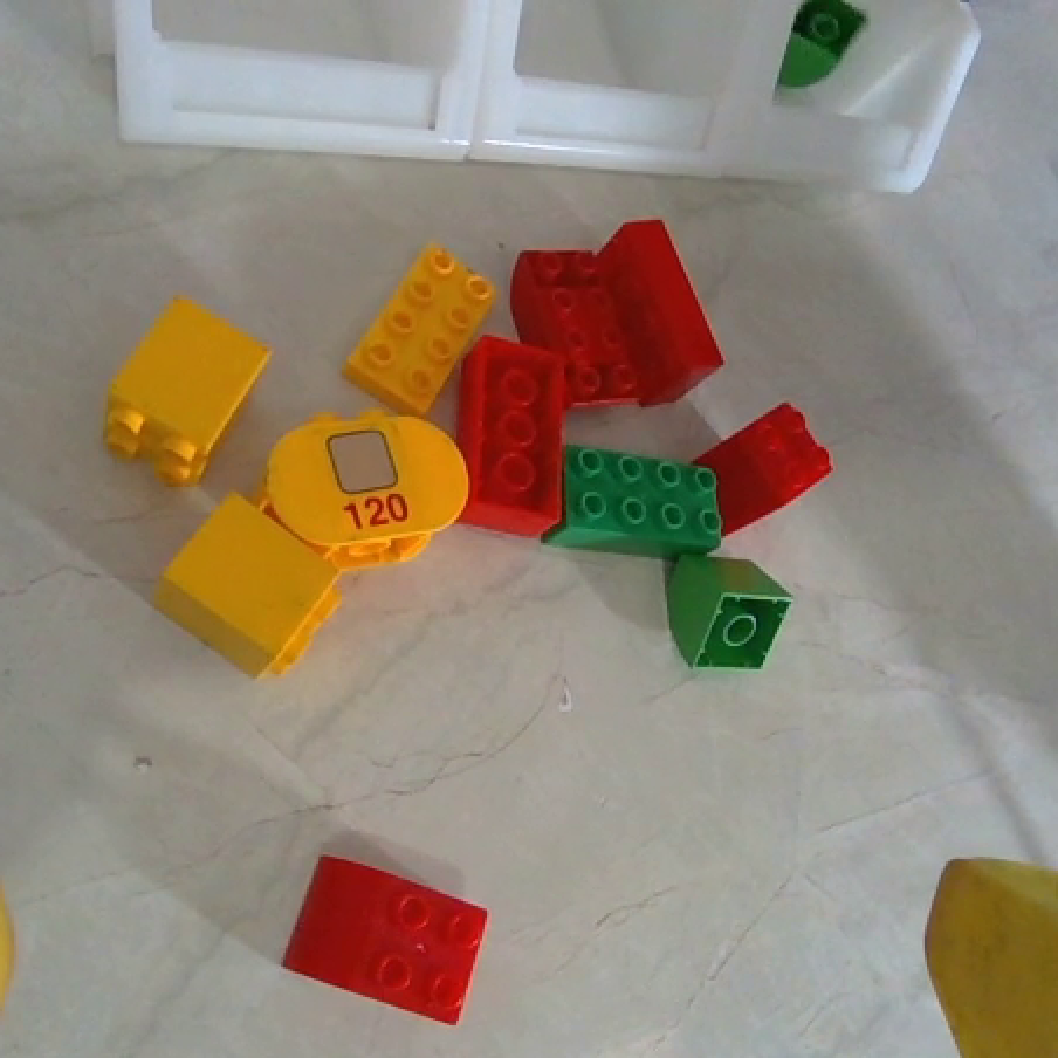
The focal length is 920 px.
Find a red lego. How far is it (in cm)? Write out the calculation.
Location: (375, 935)
Opposite edges: (303, 909), (471, 968)
Span in the image = √((471 - 303)² + (968 - 909)²) = 178 px
Physical span ≈ 4.9 cm
Distance from the camera = focal length × physical span / span in the image = 920 × 4.9 / 178 = 25.3 cm
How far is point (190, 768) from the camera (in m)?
0.259
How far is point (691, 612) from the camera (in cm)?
32.6
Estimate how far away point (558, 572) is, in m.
0.326
